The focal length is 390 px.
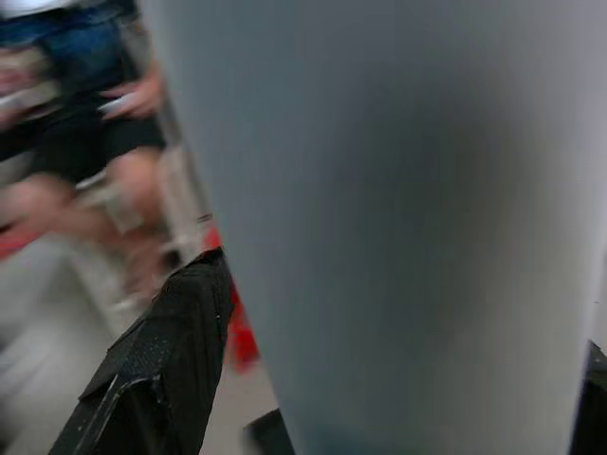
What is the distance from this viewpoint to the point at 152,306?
0.073 m

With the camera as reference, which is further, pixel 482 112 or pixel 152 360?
pixel 152 360

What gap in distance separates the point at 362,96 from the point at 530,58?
0.054 ft

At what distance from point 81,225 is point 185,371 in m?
1.014

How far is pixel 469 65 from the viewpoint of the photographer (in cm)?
3.6

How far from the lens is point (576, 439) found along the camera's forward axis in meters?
0.065

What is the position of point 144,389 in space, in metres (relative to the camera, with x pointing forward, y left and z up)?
(0.060, 0.025, -0.026)

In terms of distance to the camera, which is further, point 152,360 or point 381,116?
point 152,360

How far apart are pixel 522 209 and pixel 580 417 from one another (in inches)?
1.83

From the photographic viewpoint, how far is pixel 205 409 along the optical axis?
0.072 meters

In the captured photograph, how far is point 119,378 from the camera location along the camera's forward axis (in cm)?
6.0

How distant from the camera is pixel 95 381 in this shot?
0.201 feet

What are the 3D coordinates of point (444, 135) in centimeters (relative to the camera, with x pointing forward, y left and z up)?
(3.8, -1.4, 0.9)

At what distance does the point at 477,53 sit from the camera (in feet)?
0.116

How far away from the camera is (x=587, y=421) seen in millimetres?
64

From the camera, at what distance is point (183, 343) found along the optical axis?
0.066 m

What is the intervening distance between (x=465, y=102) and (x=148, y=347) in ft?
0.199

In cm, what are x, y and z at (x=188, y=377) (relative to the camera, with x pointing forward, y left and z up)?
(6.8, 2.1, -2.8)
